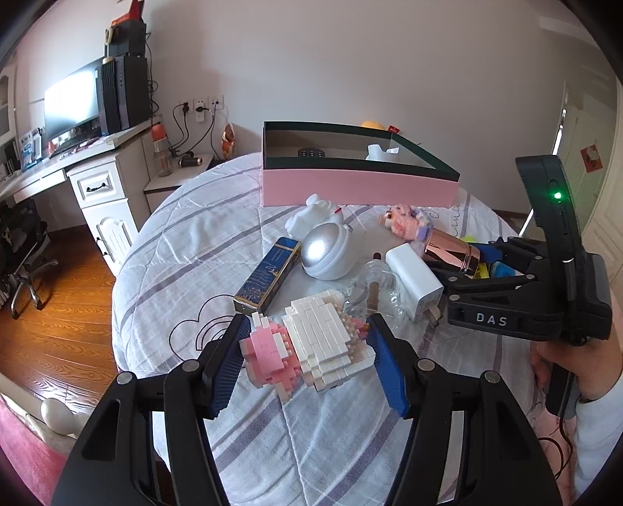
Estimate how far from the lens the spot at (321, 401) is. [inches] 4.6 in.
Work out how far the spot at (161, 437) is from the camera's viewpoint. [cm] 9.0 cm.
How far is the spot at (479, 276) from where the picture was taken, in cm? 18.5 cm.
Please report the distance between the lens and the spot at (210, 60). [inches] 34.1 in.
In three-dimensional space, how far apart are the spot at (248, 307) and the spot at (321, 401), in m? 0.076 m.
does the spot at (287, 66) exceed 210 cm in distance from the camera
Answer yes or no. No.
